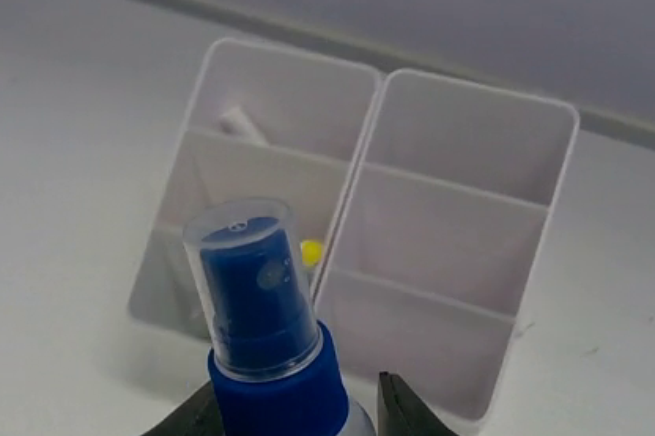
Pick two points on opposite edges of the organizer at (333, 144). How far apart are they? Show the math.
Physical span ≈ 19.0 cm
Edges: (172, 168), (531, 269)
Span in pixels = √((531 - 172)² + (269 - 168)²) = 373 px
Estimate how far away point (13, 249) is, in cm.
43.3
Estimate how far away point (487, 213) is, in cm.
29.8
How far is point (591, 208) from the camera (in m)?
0.427
